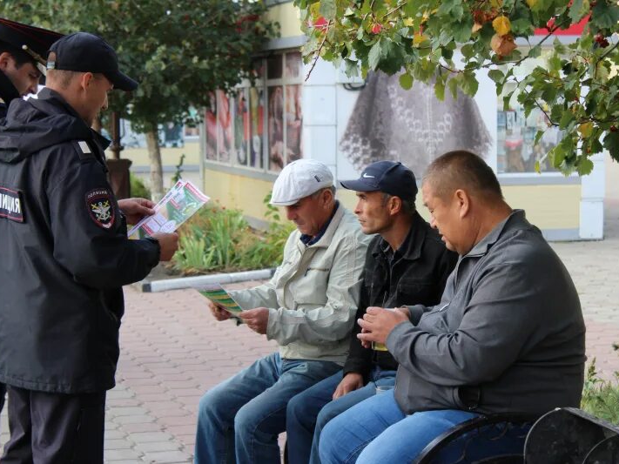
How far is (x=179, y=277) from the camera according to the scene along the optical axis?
40.7ft

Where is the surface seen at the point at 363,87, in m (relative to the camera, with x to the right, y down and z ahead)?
(0.72, -1.92, 14.50)

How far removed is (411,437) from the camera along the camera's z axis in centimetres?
354

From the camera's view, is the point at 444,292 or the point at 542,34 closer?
the point at 444,292

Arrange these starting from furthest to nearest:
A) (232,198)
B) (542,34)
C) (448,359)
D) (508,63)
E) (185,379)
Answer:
(232,198)
(542,34)
(185,379)
(508,63)
(448,359)

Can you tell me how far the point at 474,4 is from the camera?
11.8 ft

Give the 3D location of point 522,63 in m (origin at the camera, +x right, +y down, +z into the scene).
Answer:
(0.84, -0.66, 4.30)

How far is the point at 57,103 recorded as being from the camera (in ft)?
12.8

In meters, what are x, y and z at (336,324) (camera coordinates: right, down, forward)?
(0.11, 0.39, 4.61)

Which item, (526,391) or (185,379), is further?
(185,379)

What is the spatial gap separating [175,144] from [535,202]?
1893 centimetres

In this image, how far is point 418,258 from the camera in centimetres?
445

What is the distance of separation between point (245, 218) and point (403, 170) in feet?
42.0

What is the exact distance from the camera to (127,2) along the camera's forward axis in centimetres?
1311

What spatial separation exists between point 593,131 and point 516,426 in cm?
136

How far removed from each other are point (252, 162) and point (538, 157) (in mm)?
4551

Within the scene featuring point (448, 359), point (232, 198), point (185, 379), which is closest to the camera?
point (448, 359)

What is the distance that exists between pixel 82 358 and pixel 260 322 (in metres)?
0.94

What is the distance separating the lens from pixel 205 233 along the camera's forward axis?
13182mm

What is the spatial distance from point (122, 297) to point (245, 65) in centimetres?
1196

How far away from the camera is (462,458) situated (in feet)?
11.5

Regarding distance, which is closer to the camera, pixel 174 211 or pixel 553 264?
pixel 553 264

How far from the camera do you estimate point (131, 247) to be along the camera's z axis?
385 centimetres
